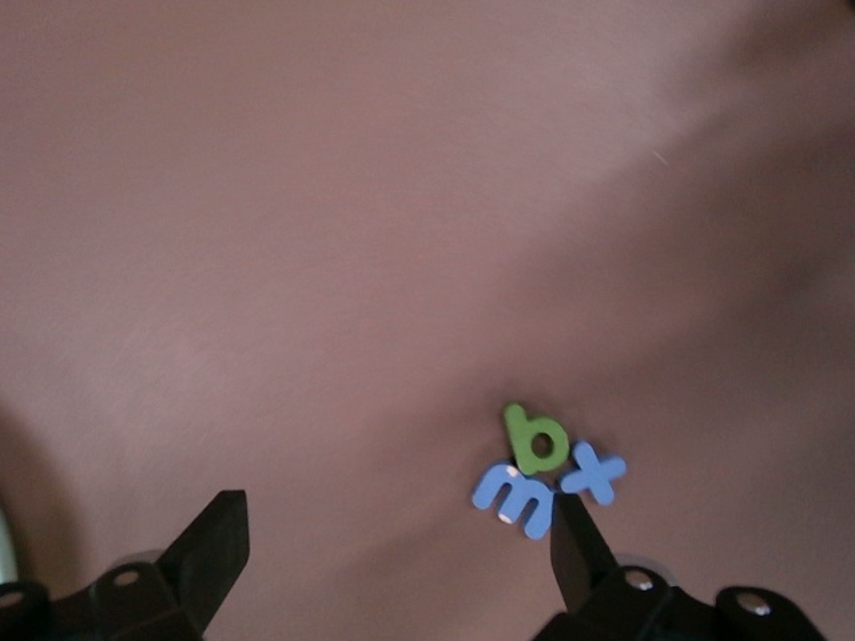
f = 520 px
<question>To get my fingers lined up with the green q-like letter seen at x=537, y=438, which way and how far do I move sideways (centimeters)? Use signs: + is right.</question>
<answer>5.8</answer>
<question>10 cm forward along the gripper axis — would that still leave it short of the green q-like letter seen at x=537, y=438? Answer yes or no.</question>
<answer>No</answer>
